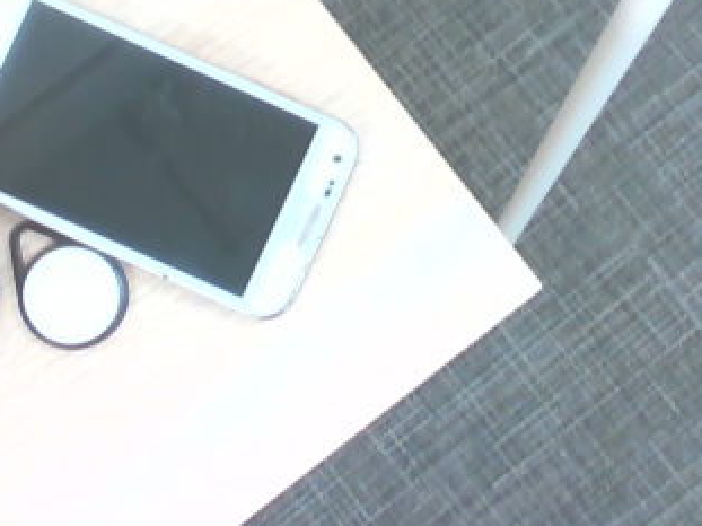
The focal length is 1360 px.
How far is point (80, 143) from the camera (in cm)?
48.5
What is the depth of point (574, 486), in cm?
127.5
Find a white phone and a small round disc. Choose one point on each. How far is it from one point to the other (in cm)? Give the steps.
White phone: at (145, 150), depth ≈ 48.4 cm
Small round disc: at (71, 299), depth ≈ 48.6 cm
Gap in the image plane ≈ 5.9 cm
Depth gap = 48.6 − 48.4 = 0.2 cm
Total distance = √(gap in the image plane² + depth gap²) = √(5.9² + 0.2²) = 5.9 cm
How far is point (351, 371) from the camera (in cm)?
48.0
